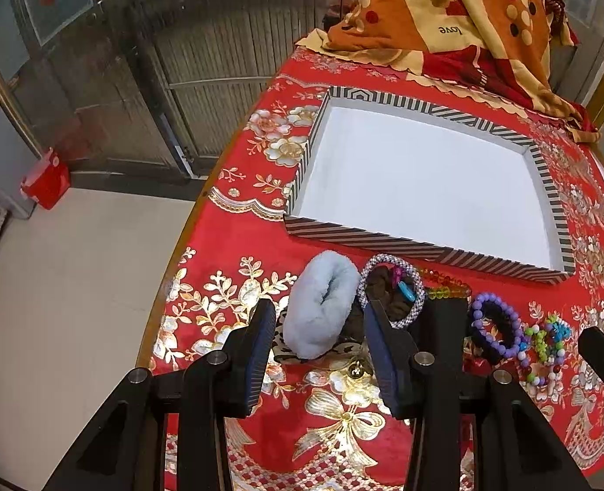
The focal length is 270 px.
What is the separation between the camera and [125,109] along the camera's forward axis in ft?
3.06

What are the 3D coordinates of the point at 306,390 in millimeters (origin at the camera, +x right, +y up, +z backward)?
(2, -119, -200)

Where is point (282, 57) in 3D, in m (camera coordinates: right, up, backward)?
(-0.071, 0.609, -0.724)

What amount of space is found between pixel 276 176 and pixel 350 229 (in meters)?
0.12

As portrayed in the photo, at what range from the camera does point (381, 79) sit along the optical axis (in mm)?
401

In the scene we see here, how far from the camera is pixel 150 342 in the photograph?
21.6cm

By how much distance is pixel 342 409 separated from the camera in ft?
0.62

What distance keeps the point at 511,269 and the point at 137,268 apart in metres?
1.44

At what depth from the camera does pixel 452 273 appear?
9.27 inches

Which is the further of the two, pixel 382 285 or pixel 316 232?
pixel 316 232

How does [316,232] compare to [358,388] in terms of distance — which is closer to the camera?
[358,388]

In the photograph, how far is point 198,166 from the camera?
51.99 inches

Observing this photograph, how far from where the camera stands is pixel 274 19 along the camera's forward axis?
1.965 feet

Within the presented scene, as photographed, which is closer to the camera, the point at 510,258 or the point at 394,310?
the point at 394,310

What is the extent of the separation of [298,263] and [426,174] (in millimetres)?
185

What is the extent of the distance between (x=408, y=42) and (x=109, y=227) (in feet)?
5.46

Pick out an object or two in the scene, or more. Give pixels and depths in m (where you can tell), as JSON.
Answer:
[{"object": "purple bead bracelet", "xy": [497, 330]}, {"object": "red bin", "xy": [45, 181]}, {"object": "striped tray", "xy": [357, 238], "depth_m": 0.235}, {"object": "silver-purple beaded bracelet", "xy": [414, 312]}, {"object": "small gold bell", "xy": [356, 370], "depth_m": 0.198}, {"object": "multicolour bead bracelet", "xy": [546, 348]}]

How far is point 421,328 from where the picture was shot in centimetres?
19.0
